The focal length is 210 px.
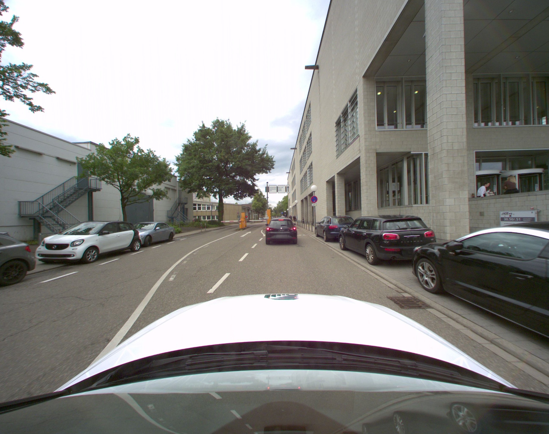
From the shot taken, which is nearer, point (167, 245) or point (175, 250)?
point (175, 250)

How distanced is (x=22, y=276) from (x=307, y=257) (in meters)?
8.15

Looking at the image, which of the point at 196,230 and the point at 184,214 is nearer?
the point at 196,230

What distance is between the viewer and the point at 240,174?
41423mm

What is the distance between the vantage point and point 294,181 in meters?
60.1

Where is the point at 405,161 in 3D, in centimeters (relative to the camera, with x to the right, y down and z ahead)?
(748, -316, 1208)

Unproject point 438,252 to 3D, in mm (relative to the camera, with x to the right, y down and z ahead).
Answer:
(2906, 653, 3725)

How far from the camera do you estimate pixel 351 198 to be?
22.2m

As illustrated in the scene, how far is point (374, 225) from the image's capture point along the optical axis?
630 cm

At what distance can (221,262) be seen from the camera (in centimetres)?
705

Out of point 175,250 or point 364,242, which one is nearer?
point 364,242

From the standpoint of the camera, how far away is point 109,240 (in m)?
8.53

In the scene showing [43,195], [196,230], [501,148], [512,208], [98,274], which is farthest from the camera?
[196,230]

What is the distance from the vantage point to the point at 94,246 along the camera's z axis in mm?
7971

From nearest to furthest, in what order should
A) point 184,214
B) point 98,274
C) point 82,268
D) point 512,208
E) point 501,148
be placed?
point 98,274 < point 82,268 < point 512,208 < point 501,148 < point 184,214

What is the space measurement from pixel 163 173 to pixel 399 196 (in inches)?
725

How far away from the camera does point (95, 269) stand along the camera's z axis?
6.69 meters

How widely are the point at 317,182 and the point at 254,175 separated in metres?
14.8

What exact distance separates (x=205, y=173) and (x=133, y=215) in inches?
456

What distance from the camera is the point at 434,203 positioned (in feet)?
21.0

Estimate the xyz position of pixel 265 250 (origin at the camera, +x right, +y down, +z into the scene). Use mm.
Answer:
(-577, 1558, 9342)

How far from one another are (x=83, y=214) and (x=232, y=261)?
62.9 feet

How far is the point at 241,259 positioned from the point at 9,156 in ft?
31.7
